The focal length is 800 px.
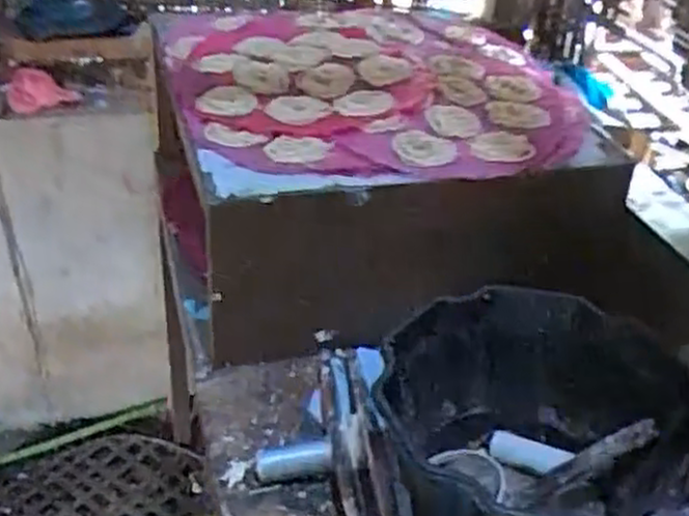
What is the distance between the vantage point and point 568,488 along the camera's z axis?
748 mm

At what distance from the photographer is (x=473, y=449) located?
836 millimetres

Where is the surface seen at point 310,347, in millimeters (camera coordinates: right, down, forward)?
(-43, 114, 1019)

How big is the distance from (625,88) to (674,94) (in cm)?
13.2

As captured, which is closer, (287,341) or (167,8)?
(287,341)

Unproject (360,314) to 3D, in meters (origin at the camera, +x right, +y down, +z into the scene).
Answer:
(0.020, 0.069, 0.982)

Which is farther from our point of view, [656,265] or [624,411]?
[656,265]

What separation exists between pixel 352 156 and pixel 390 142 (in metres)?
0.06

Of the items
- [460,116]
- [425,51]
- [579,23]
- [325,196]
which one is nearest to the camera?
[325,196]

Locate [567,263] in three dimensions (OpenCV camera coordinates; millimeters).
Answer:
(260, 7, 933)

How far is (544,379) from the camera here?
823 mm

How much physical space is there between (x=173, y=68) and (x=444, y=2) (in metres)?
0.80

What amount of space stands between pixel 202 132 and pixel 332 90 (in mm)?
192

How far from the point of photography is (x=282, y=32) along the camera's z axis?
4.088ft

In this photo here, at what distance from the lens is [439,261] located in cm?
93.0

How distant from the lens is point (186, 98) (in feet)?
3.33

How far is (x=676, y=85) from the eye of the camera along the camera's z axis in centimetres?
147.3

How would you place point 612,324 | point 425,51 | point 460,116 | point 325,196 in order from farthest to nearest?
point 425,51 → point 460,116 → point 325,196 → point 612,324

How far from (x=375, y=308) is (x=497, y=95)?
363 millimetres

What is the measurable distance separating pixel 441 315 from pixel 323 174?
0.694 ft

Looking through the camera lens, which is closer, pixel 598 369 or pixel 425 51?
pixel 598 369

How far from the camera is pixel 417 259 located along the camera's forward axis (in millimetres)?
924

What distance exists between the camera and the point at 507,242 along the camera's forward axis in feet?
3.06
